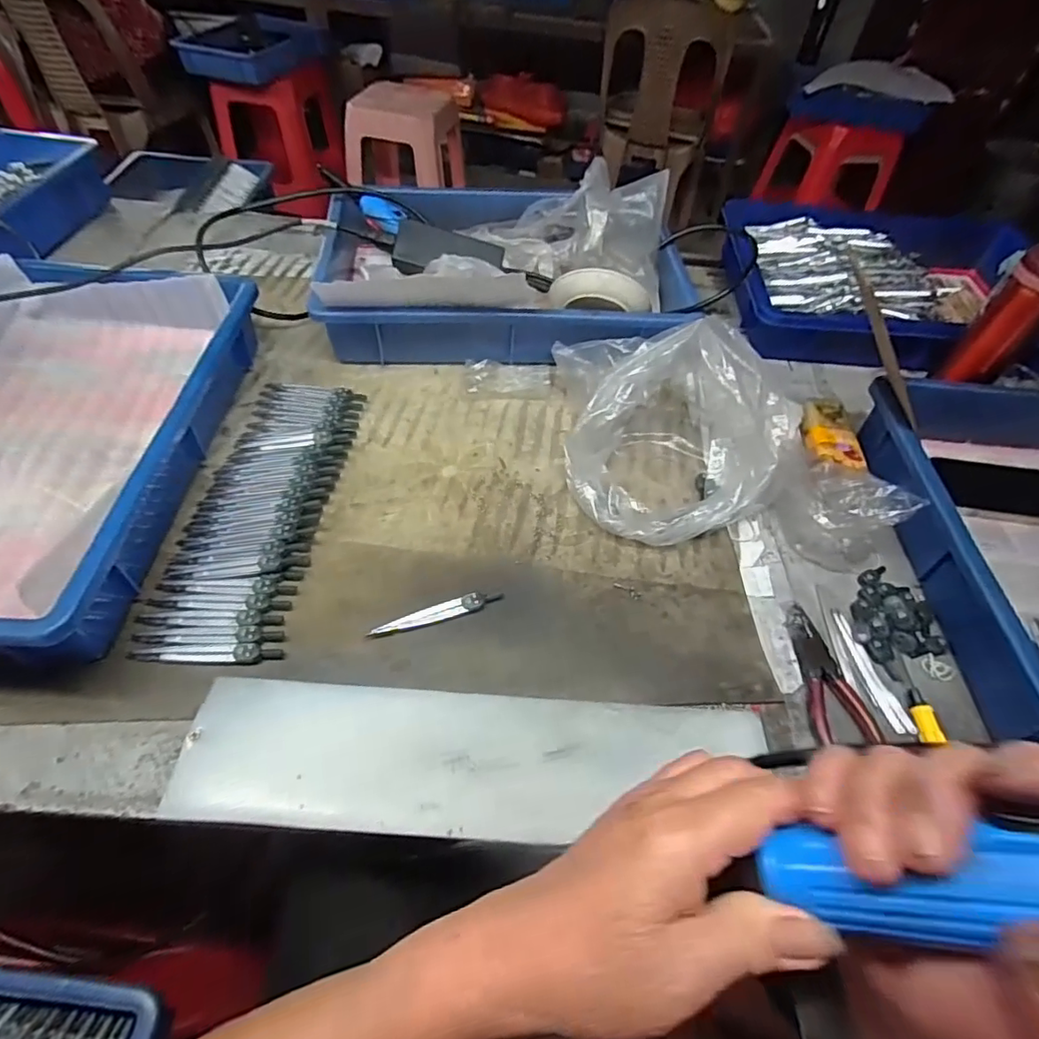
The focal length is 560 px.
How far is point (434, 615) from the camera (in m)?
0.46
